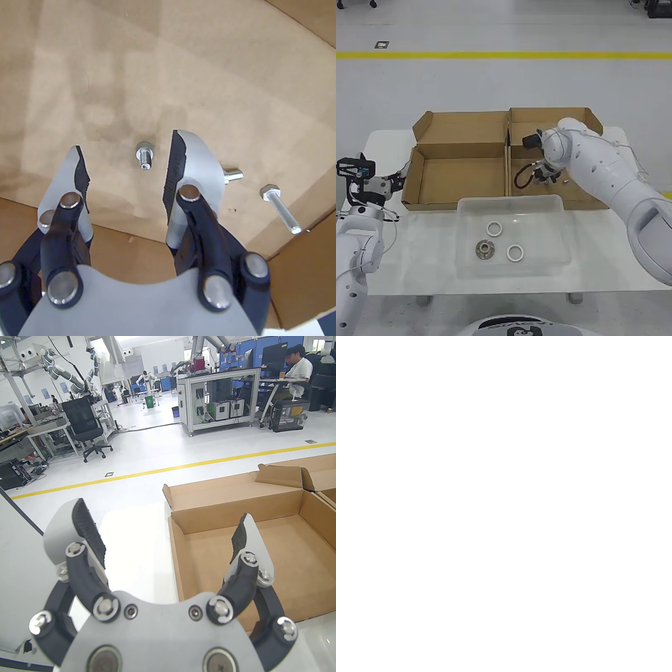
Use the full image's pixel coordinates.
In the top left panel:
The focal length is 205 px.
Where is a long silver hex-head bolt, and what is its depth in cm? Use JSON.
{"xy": [281, 209], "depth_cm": 14.7}
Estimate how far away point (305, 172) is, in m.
0.154
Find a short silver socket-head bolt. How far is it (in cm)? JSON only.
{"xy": [144, 156], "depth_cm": 13.8}
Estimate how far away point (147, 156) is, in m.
0.138
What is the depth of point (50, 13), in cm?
10.5
